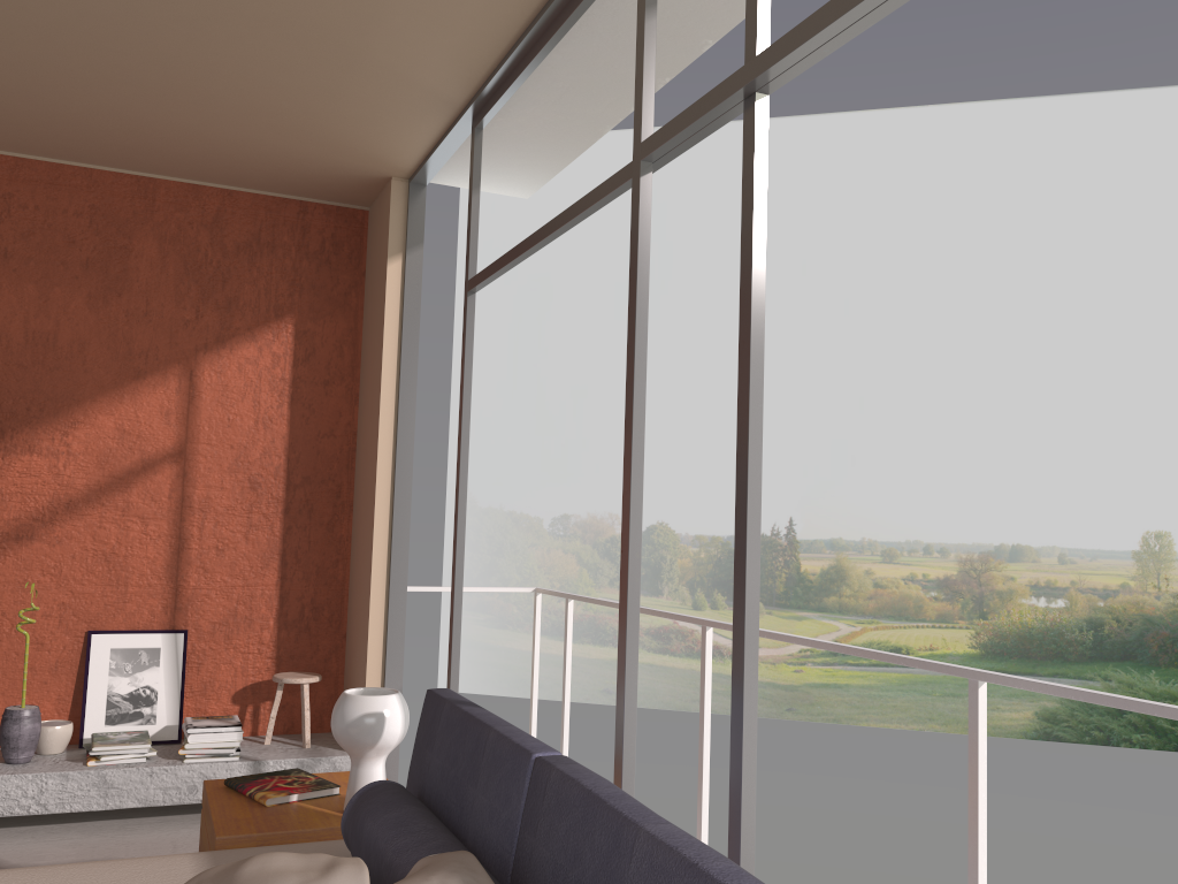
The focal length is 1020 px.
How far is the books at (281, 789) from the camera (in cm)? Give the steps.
Endpoints: (224, 781), (339, 792)
True size ≈ 35.6 cm
Size in the image = √((339 - 224)² + (792 - 781)²) = 116 px
Distance = focal length × true size / size in the image = 1020 × 35.6 / 116 = 313.0 cm
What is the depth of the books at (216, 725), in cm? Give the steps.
Endpoints: (183, 724), (241, 724)
True size ≈ 27.8 cm
Size in the image = 241 - 183 = 58 px
Distance = focal length × true size / size in the image = 1020 × 27.8 / 58 = 488.9 cm
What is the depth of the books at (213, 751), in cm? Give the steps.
Endpoints: (178, 753), (240, 750)
True size ≈ 29.9 cm
Size in the image = √((240 - 178)² + (753 - 750)²) = 62 px
Distance = focal length × true size / size in the image = 1020 × 29.9 / 62 = 491.9 cm
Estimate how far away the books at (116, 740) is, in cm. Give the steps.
Endpoints: (91, 743), (151, 741)
True size ≈ 28.0 cm
Size in the image = √((151 - 91)² + (743 - 741)²) = 60 px
Distance = focal length × true size / size in the image = 1020 × 28.0 / 60 = 476.0 cm
